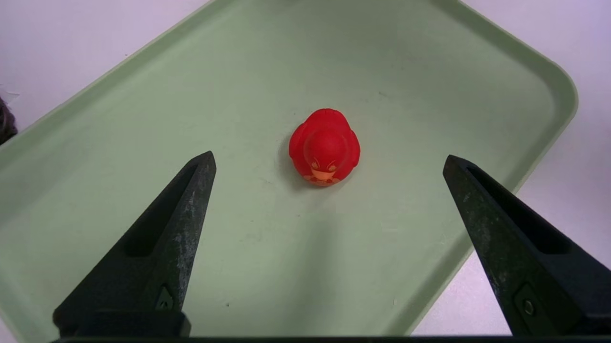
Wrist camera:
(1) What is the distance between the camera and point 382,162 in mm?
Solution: 217 millimeters.
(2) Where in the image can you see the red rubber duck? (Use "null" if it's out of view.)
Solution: 324,146
